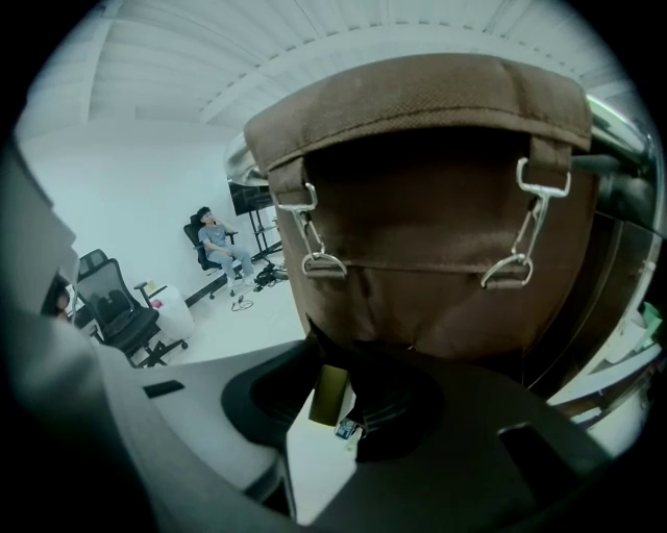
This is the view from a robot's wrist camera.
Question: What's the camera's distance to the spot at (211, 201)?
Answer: 214 centimeters

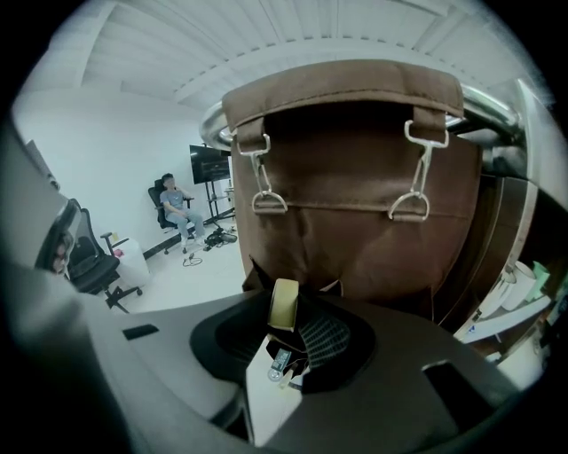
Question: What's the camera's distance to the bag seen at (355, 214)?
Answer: 10 centimeters

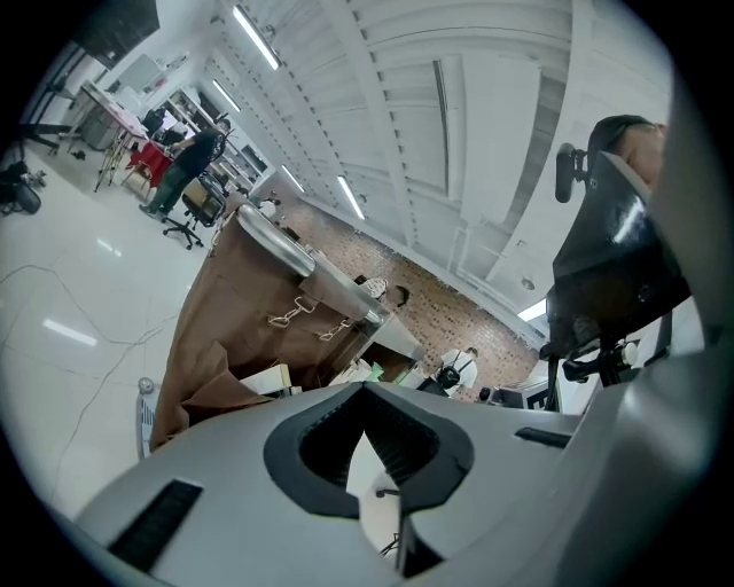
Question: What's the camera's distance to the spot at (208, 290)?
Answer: 21 centimeters

